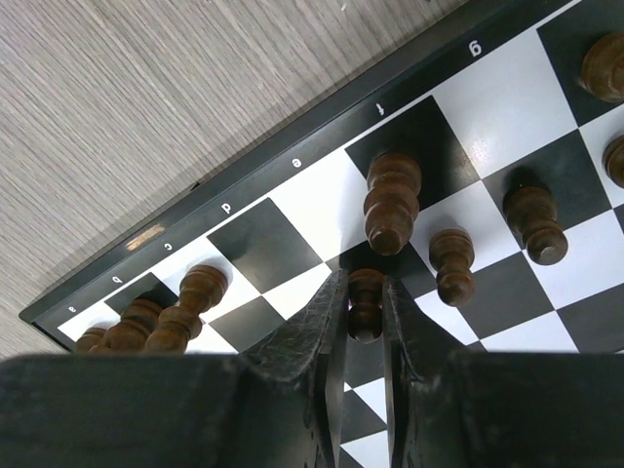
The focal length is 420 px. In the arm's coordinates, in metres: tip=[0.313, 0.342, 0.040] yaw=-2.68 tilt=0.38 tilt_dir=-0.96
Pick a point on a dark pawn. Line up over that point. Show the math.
Dark pawn: at (367, 303)
Where the gripper would land: (364, 282)
Error right in the picture ≈ 0.001 m
Error up in the picture ≈ 0.000 m
Picture right, in the arm's axes = (cos(yaw), sin(yaw)) = (cos(-2.68), sin(-2.68)) = (-0.895, -0.445)
Picture up, in the arm's axes = (-sin(yaw), cos(yaw)) = (0.445, -0.895)
Move = error right * picture right + error up * picture up = 0.001 * (-0.895, -0.445) + 0.000 * (0.445, -0.895) = (-0.001, 0.000) m
Goal = tip + move = (0.313, 0.342) + (-0.001, 0.000) = (0.312, 0.342) m
Length of the move = sqrt((-0.001)^2 + 0.000^2) = 0.001 m
Already lined up (within 0.02 m)? 0.001 < 0.02, so yes
